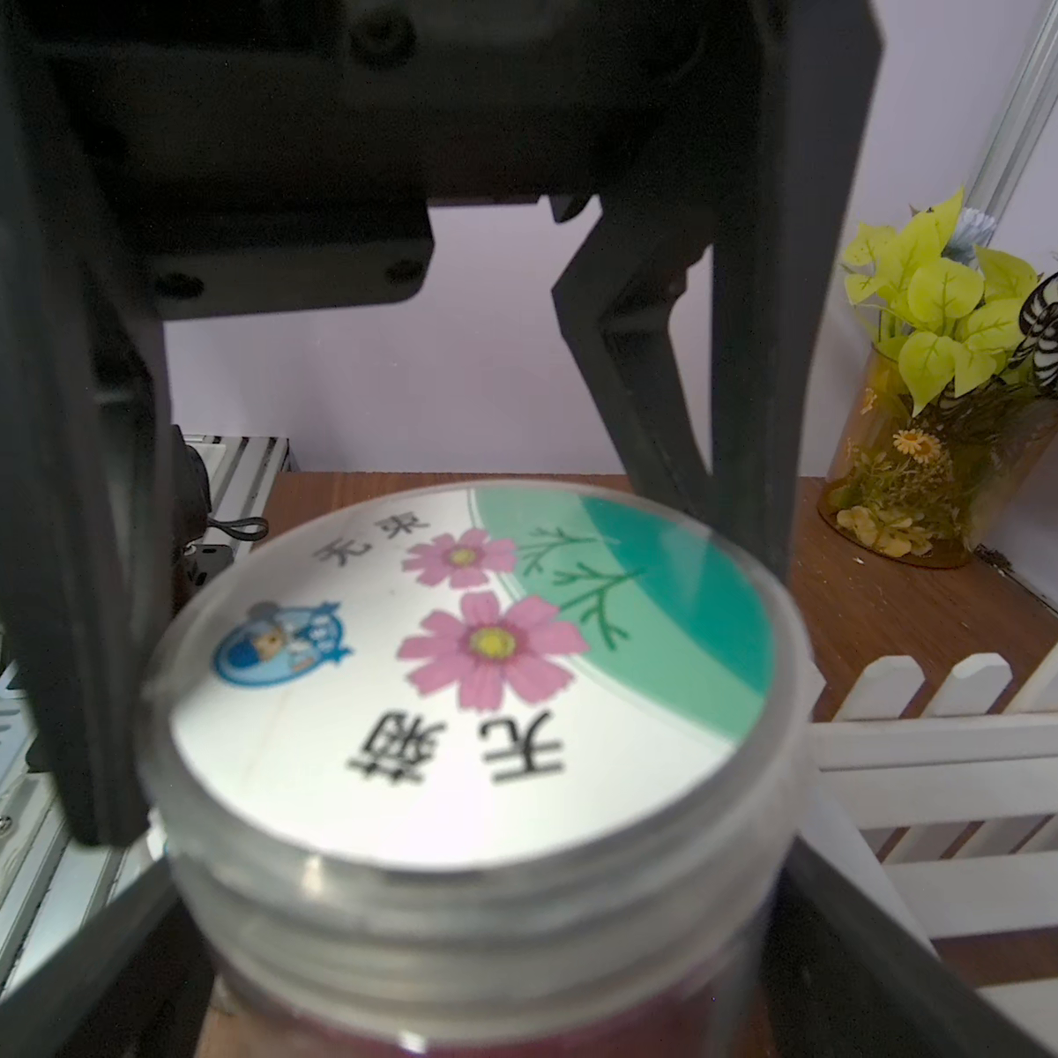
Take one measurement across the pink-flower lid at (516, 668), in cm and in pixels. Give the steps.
True span ≈ 7.1 cm
Edge pixels: (171, 728), (773, 624)
Span in the image = √((773 − 171)² + (728 − 624)²) = 611 px
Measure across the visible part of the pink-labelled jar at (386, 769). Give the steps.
True span ≈ 7.0 cm
Edge pixels: (143, 769), (808, 769)
Span in the image = 808 − 143 = 665 px
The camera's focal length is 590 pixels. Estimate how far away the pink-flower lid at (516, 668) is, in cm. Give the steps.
Depth = focal length × true span / span in the image = 590 × 7.1 / 611 = 6.9 cm
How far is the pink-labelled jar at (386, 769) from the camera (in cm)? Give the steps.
Depth = focal length × true span / span in the image = 590 × 7.0 / 665 = 6.2 cm
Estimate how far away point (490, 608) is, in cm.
7.6
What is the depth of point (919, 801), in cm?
20.1
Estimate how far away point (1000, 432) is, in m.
0.501
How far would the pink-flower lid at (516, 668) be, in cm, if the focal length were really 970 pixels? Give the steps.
Depth = focal length × true span / span in the image = 970 × 7.1 / 611 = 11.3 cm
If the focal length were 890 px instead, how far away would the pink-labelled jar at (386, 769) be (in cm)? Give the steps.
Depth = focal length × true span / span in the image = 890 × 7.0 / 665 = 9.4 cm
